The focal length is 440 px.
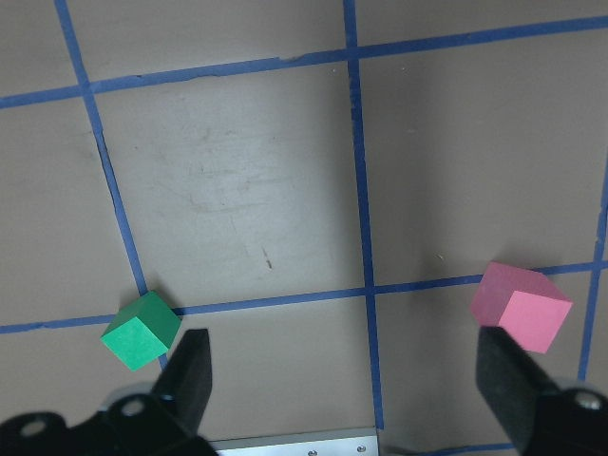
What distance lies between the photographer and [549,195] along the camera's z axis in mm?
437

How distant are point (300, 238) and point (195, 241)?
0.11 metres

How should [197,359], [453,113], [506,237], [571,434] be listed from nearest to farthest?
[571,434] < [197,359] < [453,113] < [506,237]

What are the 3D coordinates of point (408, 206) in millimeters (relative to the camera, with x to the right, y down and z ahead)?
(96, -20, 440)

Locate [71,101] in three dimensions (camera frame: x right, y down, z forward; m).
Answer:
(-0.216, -0.113, 0.398)

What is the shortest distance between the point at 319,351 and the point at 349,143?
239mm

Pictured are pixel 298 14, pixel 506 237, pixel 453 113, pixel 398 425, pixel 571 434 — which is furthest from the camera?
pixel 398 425

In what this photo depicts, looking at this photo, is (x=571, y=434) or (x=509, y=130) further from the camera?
(x=509, y=130)

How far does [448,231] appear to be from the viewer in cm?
45.1

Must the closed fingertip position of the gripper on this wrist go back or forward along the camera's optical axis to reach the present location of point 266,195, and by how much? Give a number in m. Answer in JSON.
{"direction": "forward", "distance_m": 0.275}

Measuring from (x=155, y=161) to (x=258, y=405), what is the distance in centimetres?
31.1

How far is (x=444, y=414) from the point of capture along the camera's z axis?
1.778 ft

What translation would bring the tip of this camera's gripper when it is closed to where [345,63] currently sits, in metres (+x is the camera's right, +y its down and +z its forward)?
(0.018, -0.182, 0.230)

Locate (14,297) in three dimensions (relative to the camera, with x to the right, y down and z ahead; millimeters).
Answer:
(-318, 76, 473)

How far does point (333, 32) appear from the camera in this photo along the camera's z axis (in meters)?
0.38

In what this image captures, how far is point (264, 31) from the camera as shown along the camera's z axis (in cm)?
37.9

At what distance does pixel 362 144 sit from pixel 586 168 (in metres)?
0.22

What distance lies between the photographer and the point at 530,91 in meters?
0.40

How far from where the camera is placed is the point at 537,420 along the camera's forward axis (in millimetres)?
104

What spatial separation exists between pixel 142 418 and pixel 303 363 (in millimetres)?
433

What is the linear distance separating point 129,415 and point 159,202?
0.36 metres

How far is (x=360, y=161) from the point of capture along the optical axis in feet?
1.39

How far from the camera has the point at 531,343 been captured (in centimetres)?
42.9

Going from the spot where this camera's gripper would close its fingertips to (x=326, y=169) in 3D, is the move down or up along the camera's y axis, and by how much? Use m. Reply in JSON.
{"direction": "up", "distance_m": 0.093}

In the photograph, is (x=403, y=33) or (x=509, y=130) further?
(x=509, y=130)

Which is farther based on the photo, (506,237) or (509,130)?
(506,237)

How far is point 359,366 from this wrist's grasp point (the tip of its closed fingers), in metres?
0.38
